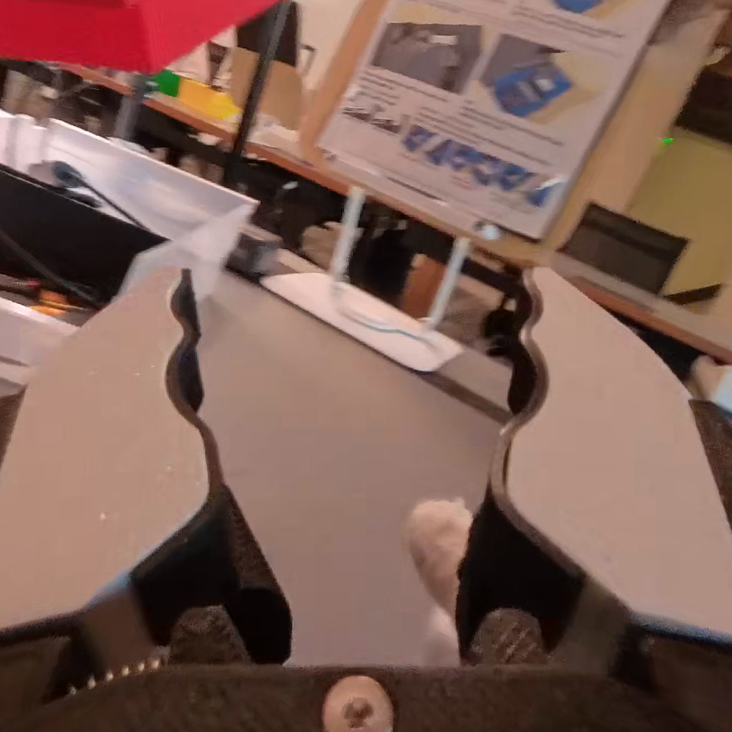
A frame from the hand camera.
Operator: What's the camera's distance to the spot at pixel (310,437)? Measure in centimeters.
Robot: 41.9 centimeters
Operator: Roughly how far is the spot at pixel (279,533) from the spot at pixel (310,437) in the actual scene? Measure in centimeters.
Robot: 10.4 centimeters
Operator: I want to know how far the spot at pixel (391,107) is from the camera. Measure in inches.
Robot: 25.1 inches
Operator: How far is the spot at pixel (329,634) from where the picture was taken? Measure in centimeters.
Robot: 27.8 centimeters
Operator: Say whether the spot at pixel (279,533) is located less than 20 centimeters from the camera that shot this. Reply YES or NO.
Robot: NO
